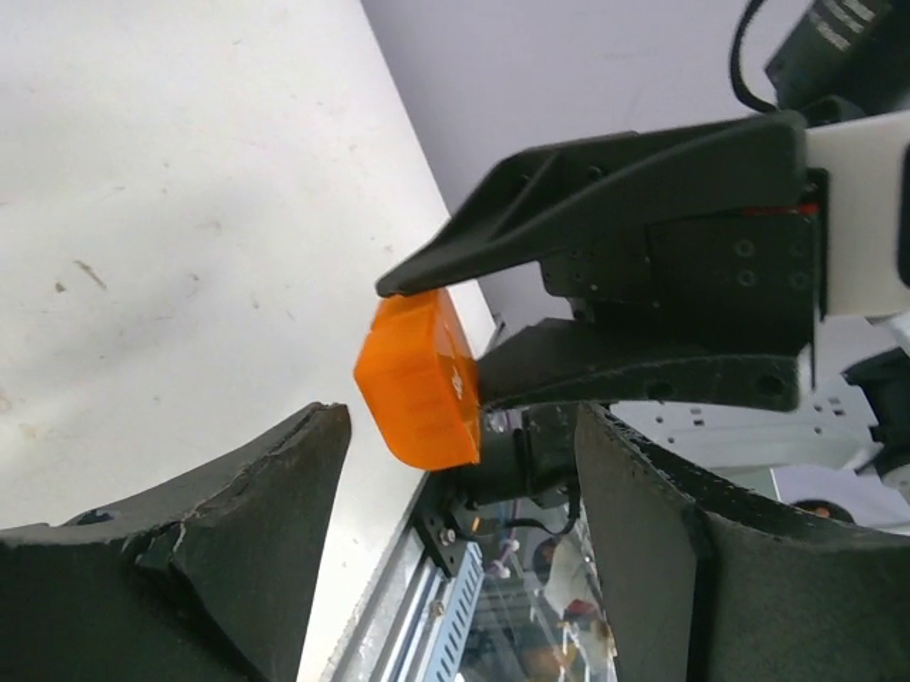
How far must the arm move sideways so the gripper is aligned with the orange pill box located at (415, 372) (inches)? Leave out the unit. Positive means left.
Answer: 0.4
